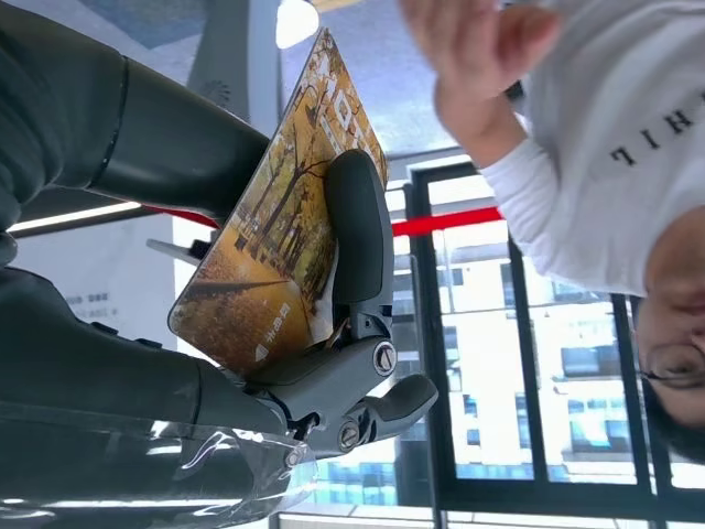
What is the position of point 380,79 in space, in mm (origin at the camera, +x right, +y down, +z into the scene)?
(143, -938, 2421)

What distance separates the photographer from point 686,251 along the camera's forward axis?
0.633m

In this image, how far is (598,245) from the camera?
71.2 centimetres

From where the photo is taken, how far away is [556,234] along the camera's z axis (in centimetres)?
73.8

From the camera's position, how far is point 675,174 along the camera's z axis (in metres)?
0.660

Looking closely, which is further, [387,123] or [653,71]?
[387,123]

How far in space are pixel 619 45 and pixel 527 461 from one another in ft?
10.103

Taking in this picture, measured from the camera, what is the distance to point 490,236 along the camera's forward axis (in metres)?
3.738

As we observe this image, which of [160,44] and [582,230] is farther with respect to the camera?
[160,44]

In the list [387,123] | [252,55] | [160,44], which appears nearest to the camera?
[252,55]

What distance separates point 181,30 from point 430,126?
1664 millimetres

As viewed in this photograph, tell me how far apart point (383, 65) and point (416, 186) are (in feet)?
5.406

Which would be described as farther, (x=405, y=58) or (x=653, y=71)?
(x=405, y=58)

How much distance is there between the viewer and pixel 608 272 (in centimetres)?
71.5

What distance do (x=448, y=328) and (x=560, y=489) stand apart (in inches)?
51.10

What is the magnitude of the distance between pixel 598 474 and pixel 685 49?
2904 millimetres

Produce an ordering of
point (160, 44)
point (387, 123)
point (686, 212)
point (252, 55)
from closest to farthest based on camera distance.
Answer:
point (686, 212), point (252, 55), point (160, 44), point (387, 123)

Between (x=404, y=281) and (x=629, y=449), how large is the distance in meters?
1.883

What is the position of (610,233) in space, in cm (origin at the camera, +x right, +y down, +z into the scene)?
(38.1, -4.6, 70.1)

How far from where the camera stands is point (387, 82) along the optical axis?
244.6 centimetres

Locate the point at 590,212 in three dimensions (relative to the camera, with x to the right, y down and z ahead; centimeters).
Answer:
(35.6, -7.8, 71.1)

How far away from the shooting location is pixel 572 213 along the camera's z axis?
723 mm

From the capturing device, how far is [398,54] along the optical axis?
222.8 cm
